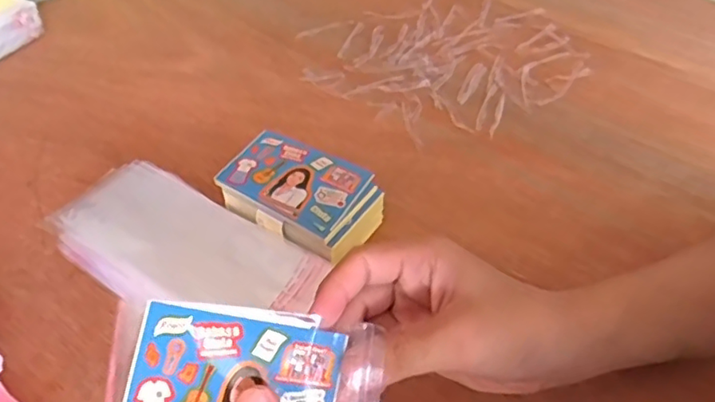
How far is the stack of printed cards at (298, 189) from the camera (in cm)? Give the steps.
Opposite edges: (233, 157), (376, 229)
Actual span ≈ 11.0 cm
Span in the image = sqrt((376 - 233)^2 + (229 - 157)^2) = 160 px
Focal length ≈ 580 px
Distance = focal length * actual span / span in the image = 580 * 11.0 / 160 = 39.9 cm
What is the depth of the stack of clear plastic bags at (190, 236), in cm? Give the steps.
Opposite edges: (89, 190), (306, 312)
Actual span ≈ 16.4 cm
Span in the image = sqrt((306 - 89)^2 + (312 - 190)^2) = 249 px
Distance = focal length * actual span / span in the image = 580 * 16.4 / 249 = 38.2 cm
